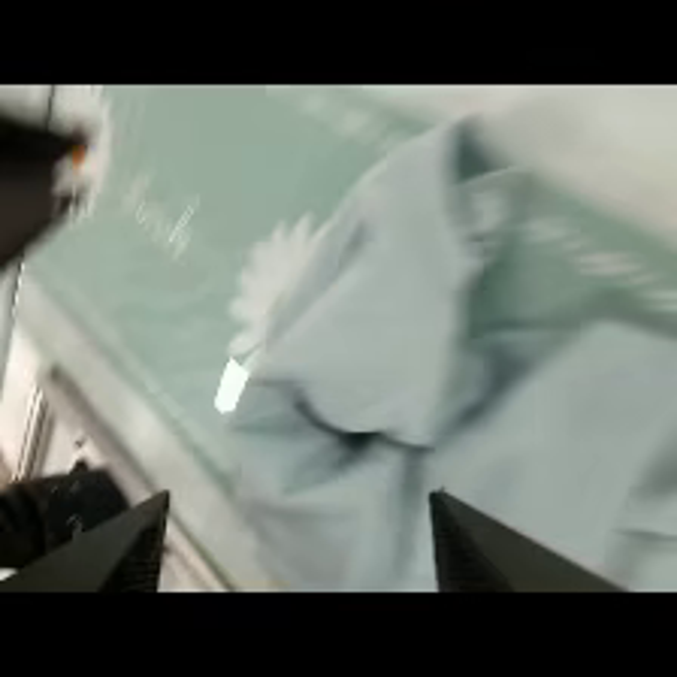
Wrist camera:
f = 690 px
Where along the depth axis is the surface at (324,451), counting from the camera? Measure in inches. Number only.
16.1
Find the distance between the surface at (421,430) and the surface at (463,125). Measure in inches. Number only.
6.1
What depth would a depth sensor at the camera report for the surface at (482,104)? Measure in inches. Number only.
13.0
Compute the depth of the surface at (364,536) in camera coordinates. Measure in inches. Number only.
15.5
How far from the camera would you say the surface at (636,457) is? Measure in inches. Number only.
11.8
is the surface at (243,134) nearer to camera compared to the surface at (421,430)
no
